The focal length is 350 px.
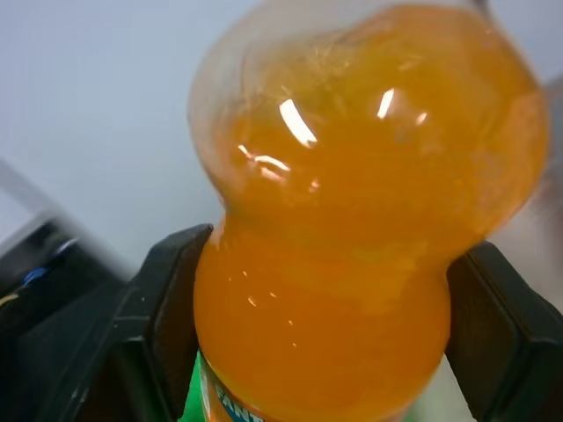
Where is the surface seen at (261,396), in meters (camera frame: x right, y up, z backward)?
(-0.004, -0.036, -0.068)

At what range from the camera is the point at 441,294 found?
0.08 m

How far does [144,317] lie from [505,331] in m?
0.07

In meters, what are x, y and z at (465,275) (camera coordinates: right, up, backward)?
(0.039, -0.013, -0.073)

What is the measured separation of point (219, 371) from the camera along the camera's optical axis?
7.1cm

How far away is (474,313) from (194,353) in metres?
0.06

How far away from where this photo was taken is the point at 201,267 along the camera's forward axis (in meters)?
0.08

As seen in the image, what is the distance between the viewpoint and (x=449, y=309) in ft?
0.25

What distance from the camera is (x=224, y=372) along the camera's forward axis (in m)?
0.07

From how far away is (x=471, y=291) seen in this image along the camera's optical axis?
7.1cm

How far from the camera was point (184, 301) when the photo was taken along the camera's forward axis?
2.79 inches

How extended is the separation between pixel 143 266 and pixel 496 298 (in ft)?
0.23

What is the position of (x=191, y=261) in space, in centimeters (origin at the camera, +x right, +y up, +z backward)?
(-1.9, -1.1, -7.5)

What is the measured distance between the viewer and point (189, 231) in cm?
8.1

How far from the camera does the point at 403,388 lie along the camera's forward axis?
7.1cm
